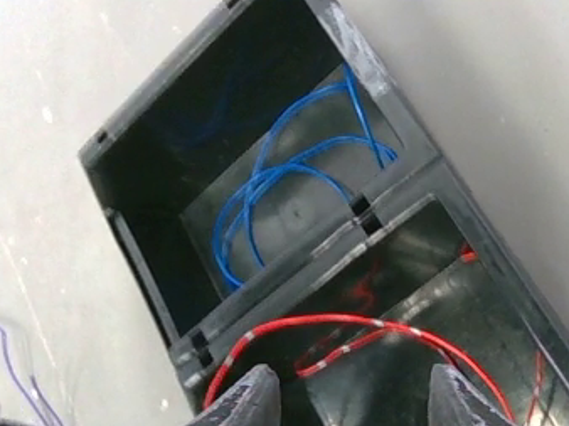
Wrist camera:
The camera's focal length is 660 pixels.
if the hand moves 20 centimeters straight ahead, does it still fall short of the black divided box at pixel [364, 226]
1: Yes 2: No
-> 2
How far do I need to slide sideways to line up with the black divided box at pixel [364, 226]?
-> right: 0.2 centimeters
